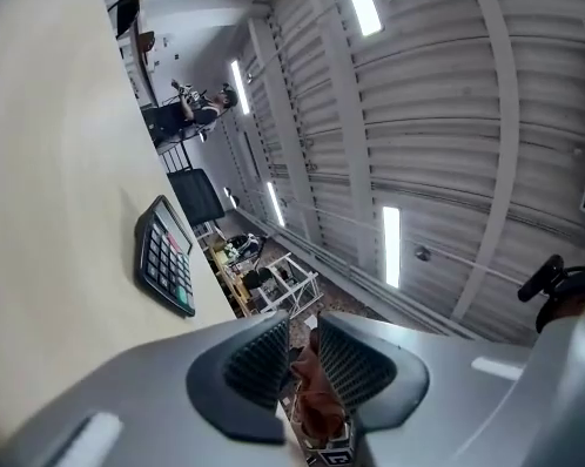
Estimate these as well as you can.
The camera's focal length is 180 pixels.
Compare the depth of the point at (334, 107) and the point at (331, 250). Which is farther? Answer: The point at (331, 250).
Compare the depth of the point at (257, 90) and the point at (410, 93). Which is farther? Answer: The point at (257, 90).
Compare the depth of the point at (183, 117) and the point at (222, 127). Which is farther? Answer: The point at (222, 127).
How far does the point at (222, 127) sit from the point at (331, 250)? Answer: 14.8 feet.
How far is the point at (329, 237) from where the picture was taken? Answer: 13.8 feet.
